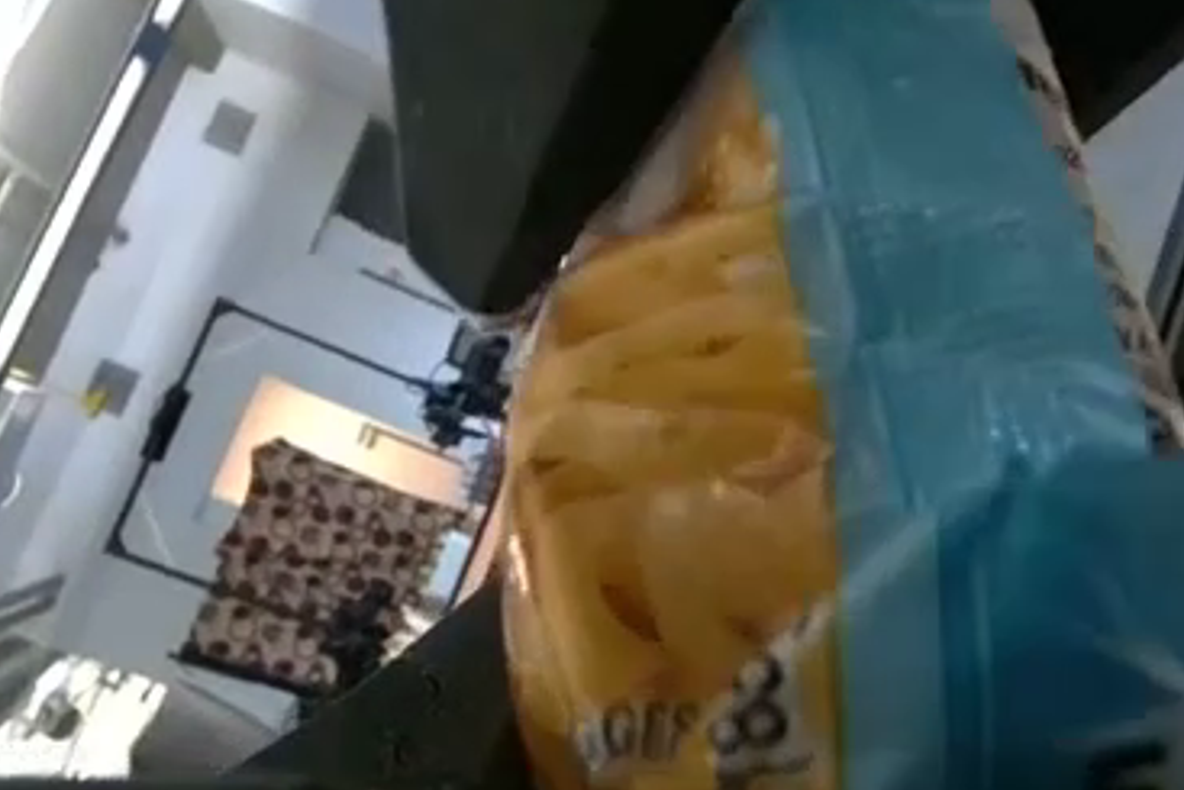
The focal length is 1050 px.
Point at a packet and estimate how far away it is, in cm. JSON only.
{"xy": [898, 649], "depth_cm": 5.4}
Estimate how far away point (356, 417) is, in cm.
404.3
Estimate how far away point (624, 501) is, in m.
0.06
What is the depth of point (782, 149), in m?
0.06
